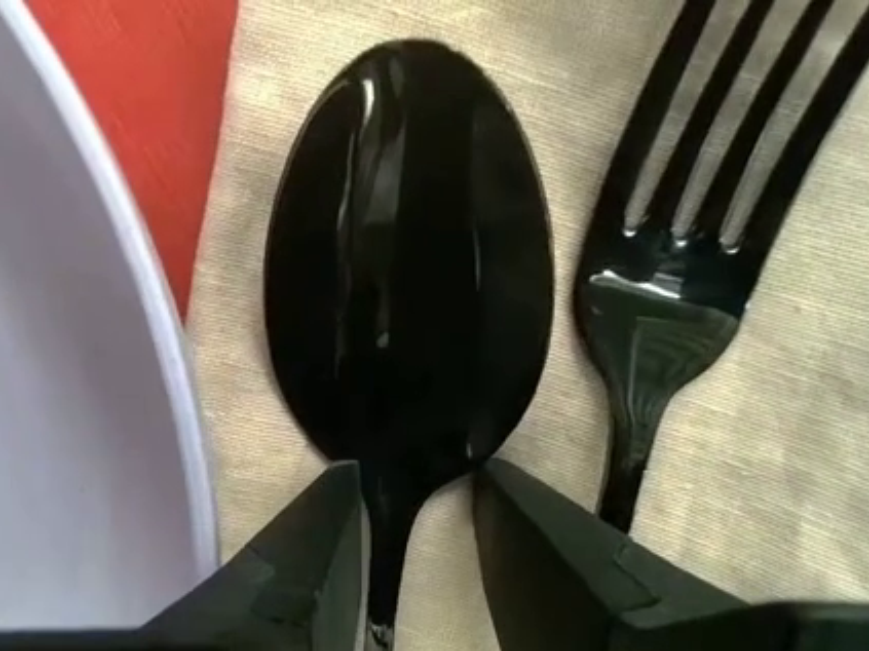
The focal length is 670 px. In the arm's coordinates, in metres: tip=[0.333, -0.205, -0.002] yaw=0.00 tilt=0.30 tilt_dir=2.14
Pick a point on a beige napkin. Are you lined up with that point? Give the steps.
Beige napkin: pixel (822, 452)
Where the gripper would land: (412, 485)
Offset right in the image ≈ 0.061 m
Offset up in the image ≈ 0.008 m
Image right, in the arm's axes = (cos(yaw), sin(yaw)) = (cos(0.00), sin(0.00)) = (1.000, 0.000)
Image up, in the arm's axes = (-sin(yaw), cos(yaw)) = (0.000, 1.000)
Move = offset right * image right + offset up * image up = 0.061 * (1.000, 0.000) + 0.008 * (0.000, 1.000) = (0.061, 0.008) m
Goal = tip + move = (0.333, -0.205) + (0.061, 0.008) = (0.394, -0.197) m
Distance to move = sqrt(0.061^2 + 0.008^2) = 0.062 m
Lined up (within 0.02 m)? 0.062 >= 0.02, so no
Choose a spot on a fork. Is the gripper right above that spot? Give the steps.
Fork: pixel (666, 280)
Where the gripper would land: (412, 485)
Offset right in the image ≈ 0.037 m
Offset up in the image ≈ 0.034 m
Image right, in the arm's axes = (cos(yaw), sin(yaw)) = (cos(0.00), sin(0.00)) = (1.000, 0.000)
Image up, in the arm's axes = (-sin(yaw), cos(yaw)) = (0.000, 1.000)
Move = offset right * image right + offset up * image up = 0.037 * (1.000, 0.000) + 0.034 * (0.000, 1.000) = (0.037, 0.034) m
Goal = tip + move = (0.333, -0.205) + (0.037, 0.034) = (0.370, -0.171) m
Distance to move = sqrt(0.037^2 + 0.034^2) = 0.050 m
Lined up (within 0.02 m)? 0.050 >= 0.02, so no
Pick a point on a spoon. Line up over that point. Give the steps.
Spoon: pixel (407, 263)
Where the gripper would land: (412, 485)
Offset right in the image ≈ -0.001 m
Offset up in the image ≈ 0.036 m
Image right, in the arm's axes = (cos(yaw), sin(yaw)) = (cos(0.00), sin(0.00)) = (1.000, 0.000)
Image up, in the arm's axes = (-sin(yaw), cos(yaw)) = (0.000, 1.000)
Move = offset right * image right + offset up * image up = -0.001 * (1.000, 0.000) + 0.036 * (0.000, 1.000) = (-0.001, 0.036) m
Goal = tip + move = (0.333, -0.205) + (-0.001, 0.036) = (0.332, -0.169) m
Distance to move = sqrt((-0.001)^2 + 0.036^2) = 0.036 m
Lined up to begin with (within 0.02 m)? 0.036 >= 0.02, so no
